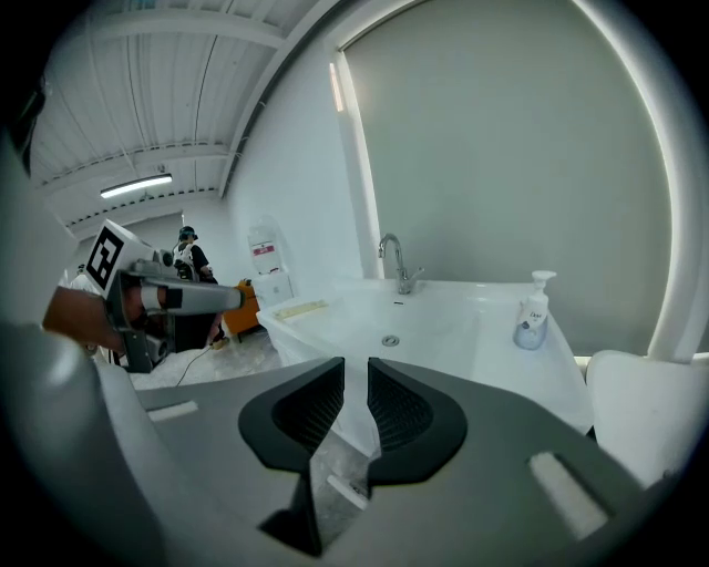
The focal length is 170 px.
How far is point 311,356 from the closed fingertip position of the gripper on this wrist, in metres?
0.365

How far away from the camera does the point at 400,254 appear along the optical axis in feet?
2.125

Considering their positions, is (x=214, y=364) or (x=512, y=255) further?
(x=214, y=364)

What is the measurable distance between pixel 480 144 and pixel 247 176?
2469mm

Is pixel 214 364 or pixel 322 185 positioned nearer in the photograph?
pixel 322 185

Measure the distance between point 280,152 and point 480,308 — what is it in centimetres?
168.7

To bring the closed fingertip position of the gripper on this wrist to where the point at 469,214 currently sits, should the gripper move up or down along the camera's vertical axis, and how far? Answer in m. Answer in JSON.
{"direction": "up", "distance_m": 0.320}

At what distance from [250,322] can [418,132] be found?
2561 mm

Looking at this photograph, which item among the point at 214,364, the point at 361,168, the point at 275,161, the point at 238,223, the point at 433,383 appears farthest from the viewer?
the point at 238,223

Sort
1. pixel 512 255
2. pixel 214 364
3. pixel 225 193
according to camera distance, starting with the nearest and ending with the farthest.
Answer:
pixel 512 255 → pixel 214 364 → pixel 225 193

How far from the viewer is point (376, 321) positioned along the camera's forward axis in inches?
28.54

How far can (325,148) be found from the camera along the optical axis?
32.46 inches

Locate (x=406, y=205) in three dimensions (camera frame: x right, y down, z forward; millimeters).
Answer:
(251, -363, 792)

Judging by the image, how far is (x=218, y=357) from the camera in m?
1.543

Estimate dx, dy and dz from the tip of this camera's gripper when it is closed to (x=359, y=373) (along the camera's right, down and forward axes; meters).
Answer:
(0.013, 0.148, 0.213)

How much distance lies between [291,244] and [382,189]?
860 millimetres

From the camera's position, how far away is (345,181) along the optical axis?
0.800 m

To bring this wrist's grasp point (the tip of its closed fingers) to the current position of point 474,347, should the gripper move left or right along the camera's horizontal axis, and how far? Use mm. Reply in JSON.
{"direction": "right", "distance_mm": 280}

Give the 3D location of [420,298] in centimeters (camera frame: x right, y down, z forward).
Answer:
(25.2, 8.5, 63.2)

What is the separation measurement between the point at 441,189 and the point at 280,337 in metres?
0.894

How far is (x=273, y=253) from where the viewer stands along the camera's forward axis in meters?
1.489

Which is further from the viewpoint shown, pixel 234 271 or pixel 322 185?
pixel 234 271

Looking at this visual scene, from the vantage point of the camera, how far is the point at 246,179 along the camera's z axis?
183.7 centimetres

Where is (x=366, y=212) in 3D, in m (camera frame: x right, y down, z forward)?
(0.054, -0.362, 0.895)

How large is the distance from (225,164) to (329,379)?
3442 millimetres

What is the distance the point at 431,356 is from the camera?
47.9 centimetres

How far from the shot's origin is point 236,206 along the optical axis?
2411 mm
